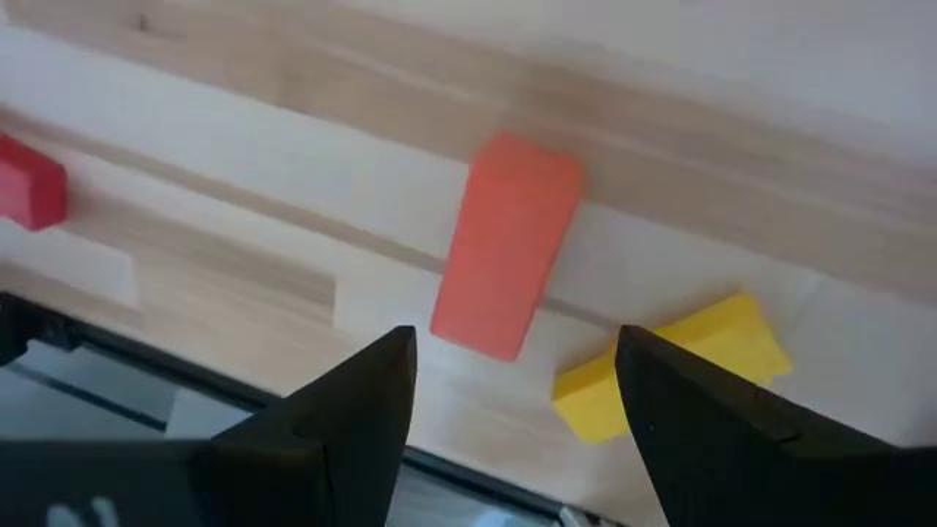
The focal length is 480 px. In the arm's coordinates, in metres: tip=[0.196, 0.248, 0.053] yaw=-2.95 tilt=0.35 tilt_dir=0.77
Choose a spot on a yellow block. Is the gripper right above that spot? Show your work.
Yellow block: pixel (721, 338)
Where the gripper would land: (544, 275)
Offset right in the picture ≈ 0.057 m
Offset up in the picture ≈ -0.027 m
Picture right, in the arm's axes = (cos(yaw), sin(yaw)) = (cos(-2.95), sin(-2.95)) = (-0.982, -0.190)
Picture up, in the arm's axes = (-sin(yaw), cos(yaw)) = (0.190, -0.982)
Move = offset right * picture right + offset up * picture up = 0.057 * (-0.982, -0.190) + (-0.027) * (0.190, -0.982) = (-0.061, 0.016) m
Target = tip + move = (0.196, 0.248) + (-0.061, 0.016) = (0.135, 0.264) m
Length of the move = sqrt((-0.061)^2 + 0.016^2) = 0.063 m
Lined up (within 0.02 m)? 0.063 >= 0.02, so no
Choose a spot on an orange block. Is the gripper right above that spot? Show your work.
Orange block: pixel (505, 248)
Where the gripper would land: (544, 275)
Offset right in the picture ≈ -0.012 m
Offset up in the picture ≈ 0.008 m
Picture right, in the arm's axes = (cos(yaw), sin(yaw)) = (cos(-2.95), sin(-2.95)) = (-0.982, -0.190)
Picture up, in the arm's axes = (-sin(yaw), cos(yaw)) = (0.190, -0.982)
Move = offset right * picture right + offset up * picture up = -0.012 * (-0.982, -0.190) + 0.008 * (0.190, -0.982) = (0.013, -0.006) m
Target = tip + move = (0.196, 0.248) + (0.013, -0.006) = (0.209, 0.242) m
Length of the move = sqrt(0.013^2 + (-0.006)^2) = 0.014 m
Lined up (within 0.02 m)? 0.014 < 0.02, so yes
